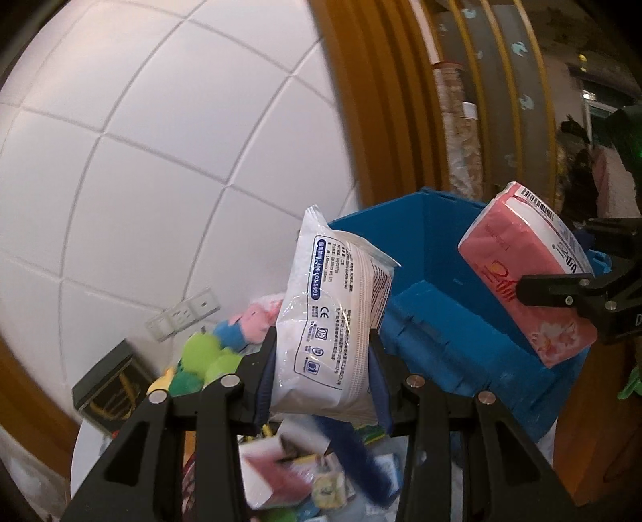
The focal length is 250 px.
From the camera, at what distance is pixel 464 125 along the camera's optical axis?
94.3 cm

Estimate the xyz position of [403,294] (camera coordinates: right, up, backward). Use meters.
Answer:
(0.267, -0.073, -0.759)

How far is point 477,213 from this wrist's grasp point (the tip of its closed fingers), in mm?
568

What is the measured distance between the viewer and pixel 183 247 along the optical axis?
0.637 metres

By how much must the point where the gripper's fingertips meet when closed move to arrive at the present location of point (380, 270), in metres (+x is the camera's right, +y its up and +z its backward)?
(0.034, 0.035, -0.003)

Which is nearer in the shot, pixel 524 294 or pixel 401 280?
pixel 524 294

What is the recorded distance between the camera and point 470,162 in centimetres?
103.4

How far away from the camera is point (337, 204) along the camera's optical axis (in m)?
0.892

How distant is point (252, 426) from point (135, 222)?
70.3 centimetres

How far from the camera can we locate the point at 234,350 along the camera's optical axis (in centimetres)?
66.8

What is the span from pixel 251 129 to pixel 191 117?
18.8 cm

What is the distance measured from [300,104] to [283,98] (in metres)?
0.065

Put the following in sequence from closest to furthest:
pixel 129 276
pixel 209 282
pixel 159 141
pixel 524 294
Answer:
pixel 524 294 < pixel 159 141 < pixel 129 276 < pixel 209 282

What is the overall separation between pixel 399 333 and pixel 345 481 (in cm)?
30.2

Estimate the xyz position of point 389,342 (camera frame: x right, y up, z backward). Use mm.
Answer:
(87, -89, -293)

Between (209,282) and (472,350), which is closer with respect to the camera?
(472,350)

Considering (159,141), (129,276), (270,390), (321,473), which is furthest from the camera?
(129,276)

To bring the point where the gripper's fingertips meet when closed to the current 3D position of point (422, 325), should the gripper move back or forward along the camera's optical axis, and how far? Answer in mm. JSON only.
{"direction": "forward", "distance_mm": 122}

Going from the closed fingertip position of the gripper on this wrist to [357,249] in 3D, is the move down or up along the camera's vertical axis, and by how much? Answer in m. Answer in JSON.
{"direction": "up", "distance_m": 0.047}

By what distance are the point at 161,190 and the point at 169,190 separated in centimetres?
2.2

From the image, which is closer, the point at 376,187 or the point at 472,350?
the point at 472,350

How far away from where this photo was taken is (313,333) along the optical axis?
104mm

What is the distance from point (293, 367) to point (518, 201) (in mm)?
163

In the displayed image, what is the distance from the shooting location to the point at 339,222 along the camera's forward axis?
1.979 feet

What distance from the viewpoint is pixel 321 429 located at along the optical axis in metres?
0.419

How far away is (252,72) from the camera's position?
0.549 meters

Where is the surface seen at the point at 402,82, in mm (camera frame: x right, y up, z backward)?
(306, 702, -678)
